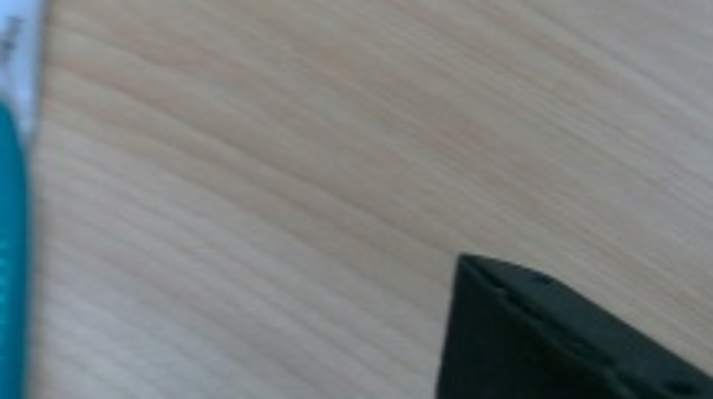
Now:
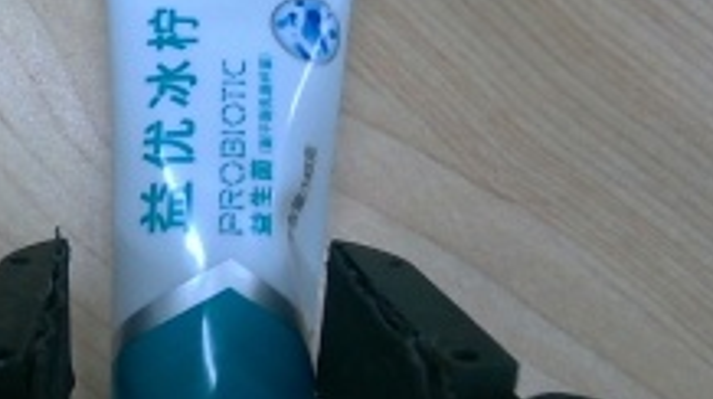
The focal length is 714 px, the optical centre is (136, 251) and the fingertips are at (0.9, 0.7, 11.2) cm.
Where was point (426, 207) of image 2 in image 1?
[110, 70]
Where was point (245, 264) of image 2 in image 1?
out of view
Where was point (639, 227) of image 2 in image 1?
[246, 72]
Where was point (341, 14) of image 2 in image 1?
out of view
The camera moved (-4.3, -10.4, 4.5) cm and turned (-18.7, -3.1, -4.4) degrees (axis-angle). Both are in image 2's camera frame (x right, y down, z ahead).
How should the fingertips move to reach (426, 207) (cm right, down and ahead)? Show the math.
Match in image 1: (110, 70)
Lens distortion: small
With the camera's turn undone = (110, 70) rotated by (18.7, 3.1, 4.4) degrees = (174, -211)
Shift in y = -211 - 207 = -418 px
Pixels from centre = -211 - 251 = -462 px
Depth = (focal length * move down - pixels from centre * move ahead) / shift = (714 * (-10.4) - (-462) * 4.5) / (-418) = (-7425.6 - (-2079)) / (-418) = -5346.6 / (-418) = 12.8 cm
Right of the camera = (x - centre x) * depth / focal length = (426 - 136) * 12.8 / 714 = 5.2 cm
Down from the camera = (y - centre y) * depth / focal length = (207 - 251) * 12.8 / 714 = -0.8 cm
From the fingertips = (right, down, depth) - fingertips = (5.2, -0.8, 12.8) - (0.9, 0.7, 11.2) = (4.3, -1.5, 1.6) cm
Between the fingers? no
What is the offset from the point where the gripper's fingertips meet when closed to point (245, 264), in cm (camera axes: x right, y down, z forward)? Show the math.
Match in image 1: out of view, so can't triangulate
Estimated depth ≈ 10.6 cm
Right of the camera = (x - centre x) * depth / focal length = (245 - 136) * 10.6 / 714 = 1.6 cm
Down from the camera = (y - centre y) * depth / focal length = (264 - 251) * 10.6 / 714 = 0.2 cm
From the fingertips = (right, down, depth) - fingertips = (1.6, 0.2, 10.6) - (0.9, 0.7, 11.2) = (0.7, -0.5, -0.6) cm
Between the fingers? yes
